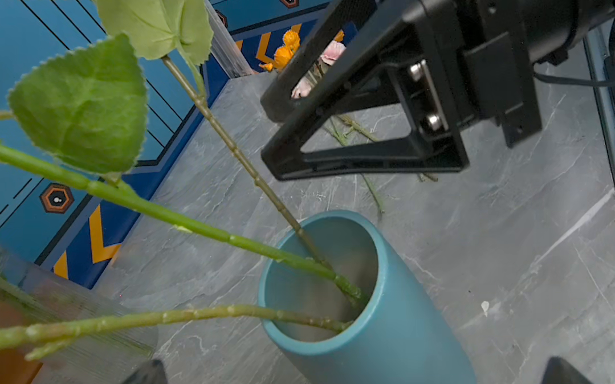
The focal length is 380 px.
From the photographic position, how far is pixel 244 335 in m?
0.47

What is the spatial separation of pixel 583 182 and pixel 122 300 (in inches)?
24.58

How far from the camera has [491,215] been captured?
40.2 cm

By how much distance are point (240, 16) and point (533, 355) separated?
32.10 inches

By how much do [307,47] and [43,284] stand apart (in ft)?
1.36

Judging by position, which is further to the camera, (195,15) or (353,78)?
(195,15)

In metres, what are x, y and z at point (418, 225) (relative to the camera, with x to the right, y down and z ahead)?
(0.131, 0.036, 0.440)

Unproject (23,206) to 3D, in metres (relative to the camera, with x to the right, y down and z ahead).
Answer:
(-0.411, 0.016, 0.625)

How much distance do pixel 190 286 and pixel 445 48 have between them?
510 mm

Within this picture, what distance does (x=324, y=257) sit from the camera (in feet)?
0.74

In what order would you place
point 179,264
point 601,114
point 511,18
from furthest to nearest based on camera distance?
point 179,264
point 601,114
point 511,18

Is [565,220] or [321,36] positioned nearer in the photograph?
[321,36]

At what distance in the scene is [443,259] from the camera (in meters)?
0.40

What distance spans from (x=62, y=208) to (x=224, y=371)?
39.7cm

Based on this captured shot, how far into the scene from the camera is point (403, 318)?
190mm

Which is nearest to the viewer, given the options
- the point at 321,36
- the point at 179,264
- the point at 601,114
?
the point at 321,36

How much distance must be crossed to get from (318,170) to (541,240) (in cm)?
30.8

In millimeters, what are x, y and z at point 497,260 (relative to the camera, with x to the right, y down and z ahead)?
(193, 64, 371)

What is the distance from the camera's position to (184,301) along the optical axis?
551 mm

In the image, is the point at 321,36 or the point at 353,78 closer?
the point at 353,78

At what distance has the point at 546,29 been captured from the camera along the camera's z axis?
0.451 ft

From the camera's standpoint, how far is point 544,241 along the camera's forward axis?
1.174 feet

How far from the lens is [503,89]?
12.9 centimetres
